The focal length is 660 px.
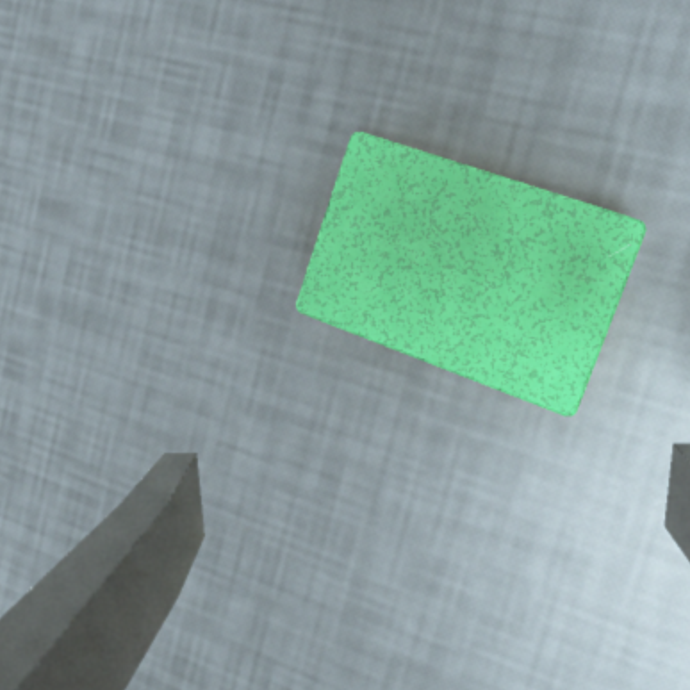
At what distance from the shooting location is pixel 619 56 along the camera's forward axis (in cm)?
23.4

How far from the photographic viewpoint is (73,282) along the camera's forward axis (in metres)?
0.32

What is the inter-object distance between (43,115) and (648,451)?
30.2cm

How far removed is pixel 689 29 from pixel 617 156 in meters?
0.05

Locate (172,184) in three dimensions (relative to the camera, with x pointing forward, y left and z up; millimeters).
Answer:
(298, 76, 72)

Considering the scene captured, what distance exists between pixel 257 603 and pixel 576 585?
137 mm

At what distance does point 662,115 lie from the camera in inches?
9.10

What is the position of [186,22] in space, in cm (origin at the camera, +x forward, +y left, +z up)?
(28.8, 6.9, 14.2)

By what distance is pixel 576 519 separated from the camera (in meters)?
0.26

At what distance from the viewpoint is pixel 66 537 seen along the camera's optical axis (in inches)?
13.06

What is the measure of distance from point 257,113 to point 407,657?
0.24 metres

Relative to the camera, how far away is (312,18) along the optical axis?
0.27 metres

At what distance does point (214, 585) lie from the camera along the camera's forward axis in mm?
309

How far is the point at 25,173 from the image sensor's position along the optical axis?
1.055 ft
